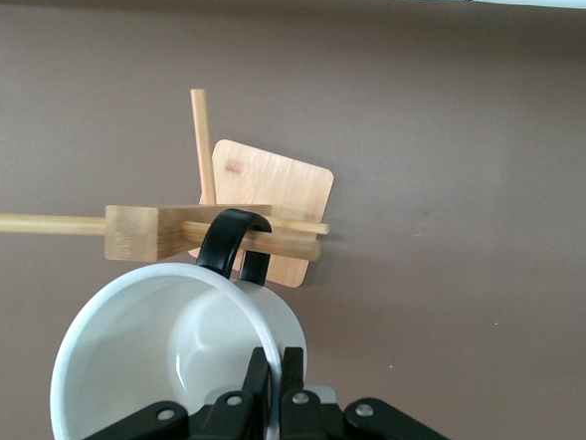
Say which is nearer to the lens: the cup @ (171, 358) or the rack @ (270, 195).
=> cup
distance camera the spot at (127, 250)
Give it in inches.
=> 6.9
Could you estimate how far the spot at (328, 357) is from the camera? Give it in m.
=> 0.506
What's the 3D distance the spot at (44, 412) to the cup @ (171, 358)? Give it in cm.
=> 49.0
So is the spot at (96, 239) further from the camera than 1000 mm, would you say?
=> Nope
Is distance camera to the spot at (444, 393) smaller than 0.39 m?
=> Nope
